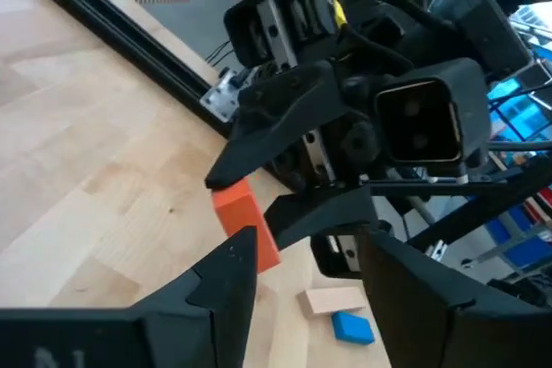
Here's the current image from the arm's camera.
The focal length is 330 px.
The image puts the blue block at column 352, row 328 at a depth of 0.405 m.
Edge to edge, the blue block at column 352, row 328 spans 0.033 m.
